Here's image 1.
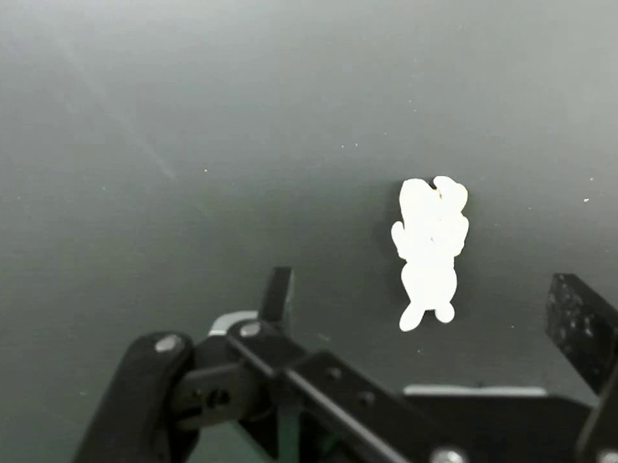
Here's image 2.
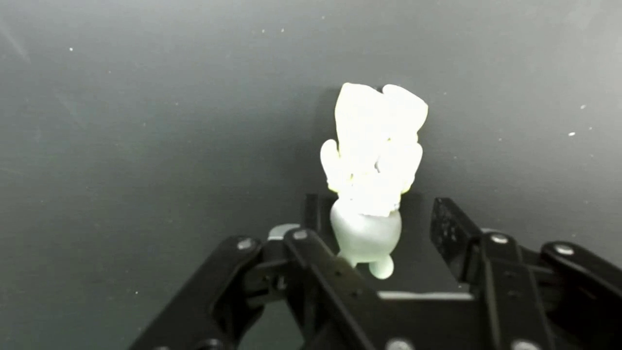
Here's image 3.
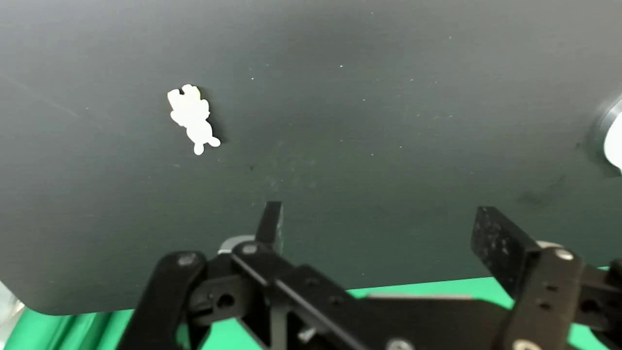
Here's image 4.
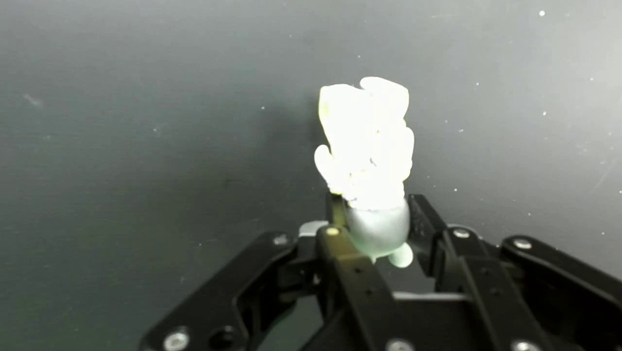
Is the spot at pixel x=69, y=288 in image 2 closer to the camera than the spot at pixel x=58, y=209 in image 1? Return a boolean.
true

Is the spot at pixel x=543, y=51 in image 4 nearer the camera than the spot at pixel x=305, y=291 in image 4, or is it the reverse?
the spot at pixel x=305, y=291 in image 4

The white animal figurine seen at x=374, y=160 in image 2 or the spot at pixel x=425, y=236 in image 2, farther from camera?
the spot at pixel x=425, y=236 in image 2

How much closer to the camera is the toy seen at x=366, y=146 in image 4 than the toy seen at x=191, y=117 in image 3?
342 millimeters

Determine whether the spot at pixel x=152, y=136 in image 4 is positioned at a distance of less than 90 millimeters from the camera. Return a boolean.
false

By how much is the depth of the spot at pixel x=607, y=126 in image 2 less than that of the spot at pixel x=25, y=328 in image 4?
78 millimeters

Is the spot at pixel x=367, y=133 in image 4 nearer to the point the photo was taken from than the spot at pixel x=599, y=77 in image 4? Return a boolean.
true

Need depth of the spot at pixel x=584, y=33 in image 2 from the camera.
160 millimeters

